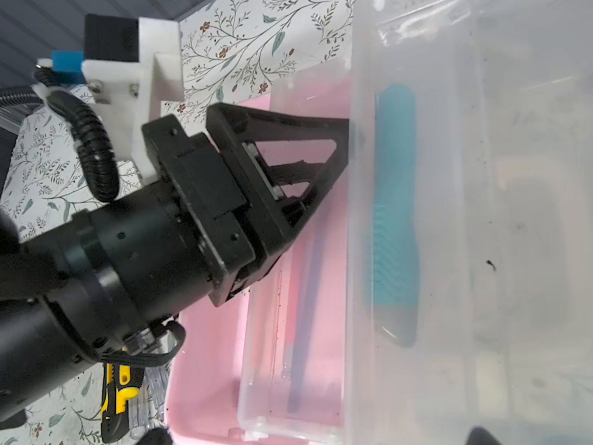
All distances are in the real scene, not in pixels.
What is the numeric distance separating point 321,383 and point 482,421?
13.9cm

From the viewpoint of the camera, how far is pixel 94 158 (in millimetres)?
163

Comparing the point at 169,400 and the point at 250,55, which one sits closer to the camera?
the point at 169,400

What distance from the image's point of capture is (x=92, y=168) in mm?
163

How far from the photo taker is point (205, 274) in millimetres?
165

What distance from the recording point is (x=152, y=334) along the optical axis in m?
0.166

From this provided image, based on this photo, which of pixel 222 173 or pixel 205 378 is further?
pixel 205 378

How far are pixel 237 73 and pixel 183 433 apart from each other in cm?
38.5

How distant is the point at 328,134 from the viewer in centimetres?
19.0

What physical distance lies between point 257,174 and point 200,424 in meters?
0.209

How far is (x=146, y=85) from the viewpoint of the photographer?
190 mm

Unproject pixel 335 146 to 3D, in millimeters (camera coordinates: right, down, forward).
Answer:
(22, -38, 201)

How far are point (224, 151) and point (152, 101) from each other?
0.065 meters

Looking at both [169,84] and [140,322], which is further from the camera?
[169,84]

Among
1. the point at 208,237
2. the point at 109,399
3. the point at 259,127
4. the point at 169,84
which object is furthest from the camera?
the point at 109,399

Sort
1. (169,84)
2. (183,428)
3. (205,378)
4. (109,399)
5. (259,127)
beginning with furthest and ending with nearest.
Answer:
(109,399)
(205,378)
(183,428)
(169,84)
(259,127)

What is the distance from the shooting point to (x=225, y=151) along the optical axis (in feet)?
0.512

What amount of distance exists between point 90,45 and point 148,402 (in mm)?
328

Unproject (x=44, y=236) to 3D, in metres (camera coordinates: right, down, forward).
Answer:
(-0.101, 0.005, 0.154)

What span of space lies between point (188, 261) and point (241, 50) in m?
0.400

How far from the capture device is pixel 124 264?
0.150m

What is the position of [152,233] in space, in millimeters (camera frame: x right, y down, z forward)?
(-59, 5, 155)

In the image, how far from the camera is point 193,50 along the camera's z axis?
0.548 metres
